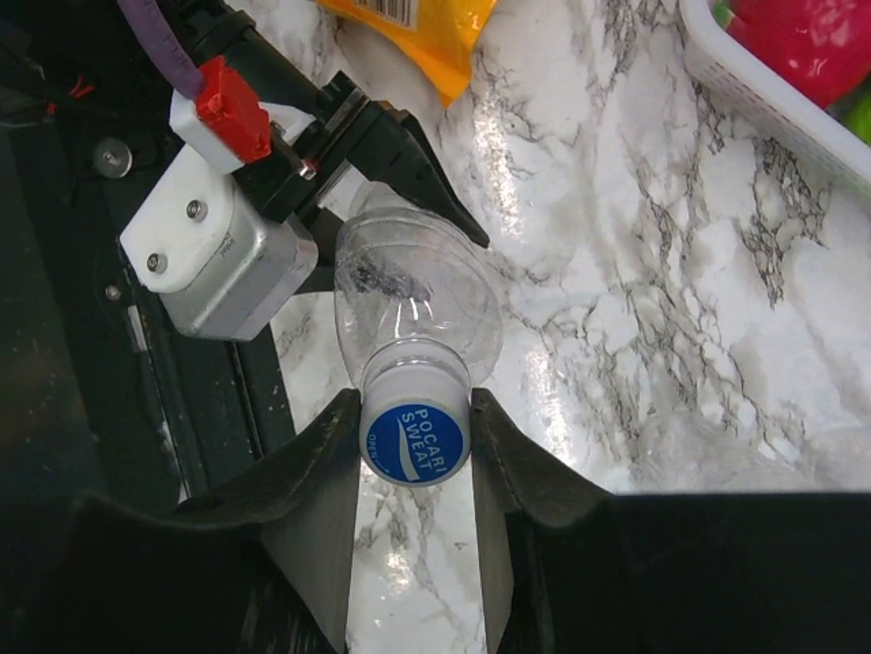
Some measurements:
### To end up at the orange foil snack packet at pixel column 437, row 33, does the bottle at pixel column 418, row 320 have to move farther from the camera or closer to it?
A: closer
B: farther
B: farther

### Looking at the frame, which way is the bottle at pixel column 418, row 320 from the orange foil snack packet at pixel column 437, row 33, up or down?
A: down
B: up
A: down

